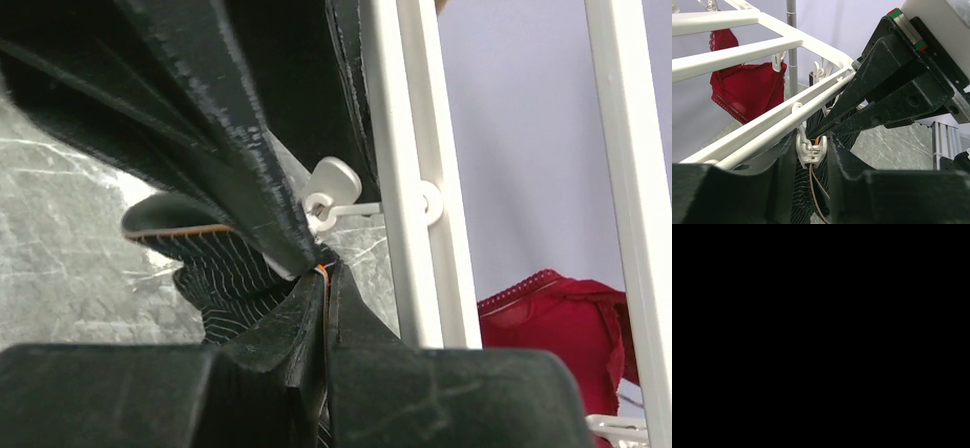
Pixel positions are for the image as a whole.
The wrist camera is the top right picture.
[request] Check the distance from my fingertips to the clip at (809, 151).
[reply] 1.4 centimetres
